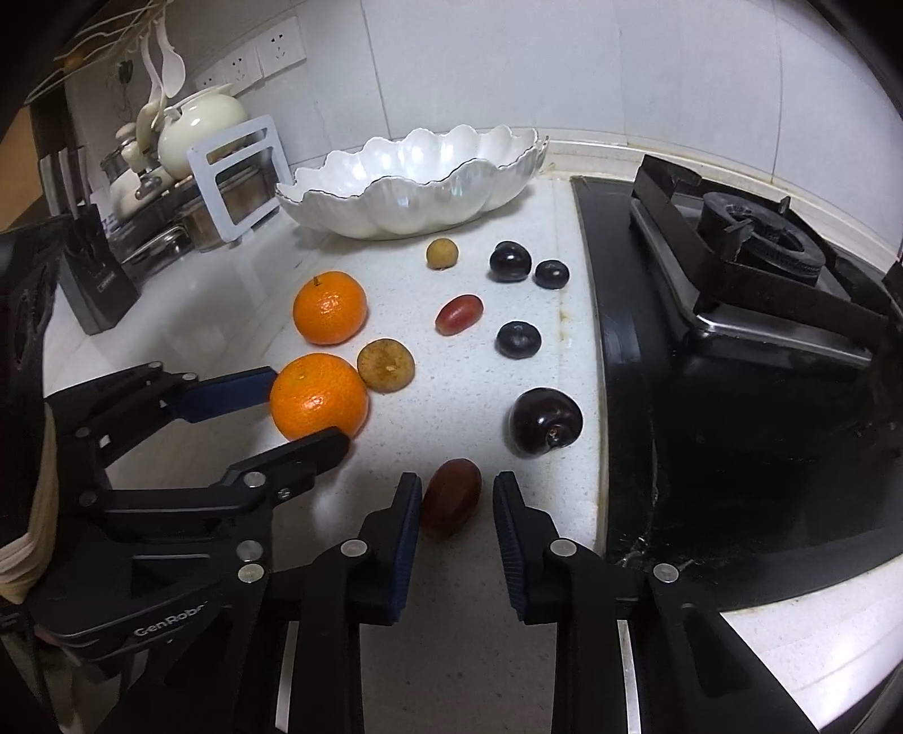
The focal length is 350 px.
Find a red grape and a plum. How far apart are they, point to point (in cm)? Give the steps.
Red grape: at (450, 497), depth ≈ 11.7 cm
Plum: at (545, 422), depth ≈ 12.6 cm
Gap in the image plane ≈ 4.3 cm
Depth gap = 12.6 − 11.7 = 0.9 cm
Distance = √(gap in the image plane² + depth gap²) = √(4.3² + 0.9²) = 4.4 cm
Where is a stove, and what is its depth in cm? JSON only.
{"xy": [734, 339], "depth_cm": 15.8}
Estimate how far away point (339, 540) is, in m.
0.125
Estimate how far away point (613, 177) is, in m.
0.369
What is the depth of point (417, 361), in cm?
18.5
